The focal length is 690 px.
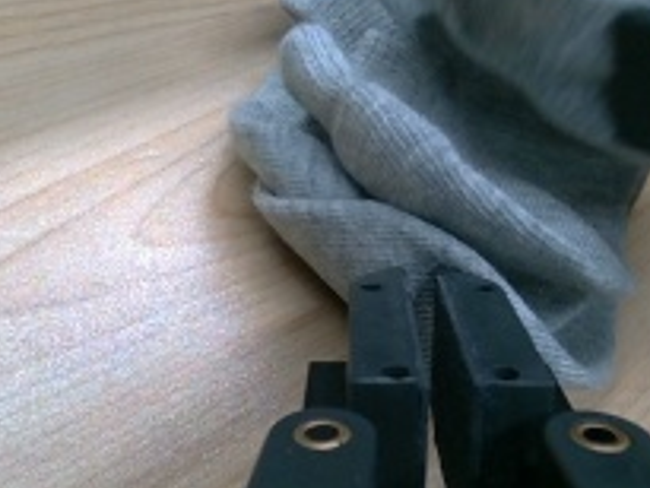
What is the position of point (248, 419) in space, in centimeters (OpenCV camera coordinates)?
(-1.1, 2.7, 10.3)

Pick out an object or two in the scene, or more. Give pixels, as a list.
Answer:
- grey sock (445, 147)

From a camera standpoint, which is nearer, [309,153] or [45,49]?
[309,153]

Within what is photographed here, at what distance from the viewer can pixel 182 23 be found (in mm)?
150

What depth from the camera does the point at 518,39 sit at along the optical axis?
10.6cm

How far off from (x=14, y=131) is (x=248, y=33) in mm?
57

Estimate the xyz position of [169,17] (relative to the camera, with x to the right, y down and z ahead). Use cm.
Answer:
(-3.3, -4.8, 15.0)

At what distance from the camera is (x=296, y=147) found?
11.2 centimetres

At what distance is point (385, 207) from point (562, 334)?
3.3 cm

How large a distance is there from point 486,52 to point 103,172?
6.8 centimetres

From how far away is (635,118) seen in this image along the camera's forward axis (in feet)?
0.316

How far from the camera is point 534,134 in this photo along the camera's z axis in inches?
4.93

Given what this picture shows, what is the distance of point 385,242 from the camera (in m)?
0.101

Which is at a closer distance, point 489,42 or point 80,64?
point 489,42

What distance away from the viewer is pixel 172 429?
0.099m

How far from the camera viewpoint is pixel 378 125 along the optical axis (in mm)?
100

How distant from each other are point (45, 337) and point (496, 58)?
0.081m
